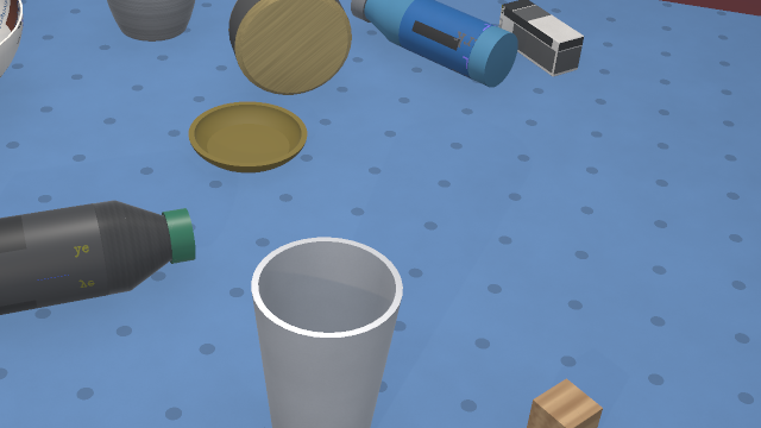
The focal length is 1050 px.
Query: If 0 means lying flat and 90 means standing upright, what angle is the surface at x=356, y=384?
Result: About 84 deg
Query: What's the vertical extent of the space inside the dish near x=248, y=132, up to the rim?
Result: About 0.011 m
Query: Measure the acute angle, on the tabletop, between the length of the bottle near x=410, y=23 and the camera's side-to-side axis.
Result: About 40 deg
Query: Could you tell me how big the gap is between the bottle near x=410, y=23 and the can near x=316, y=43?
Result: About 0.052 m
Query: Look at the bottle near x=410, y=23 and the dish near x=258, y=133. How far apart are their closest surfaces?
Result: About 0.133 m
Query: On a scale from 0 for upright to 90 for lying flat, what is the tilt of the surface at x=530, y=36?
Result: About 0 deg
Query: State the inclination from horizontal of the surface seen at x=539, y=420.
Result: About 90 deg
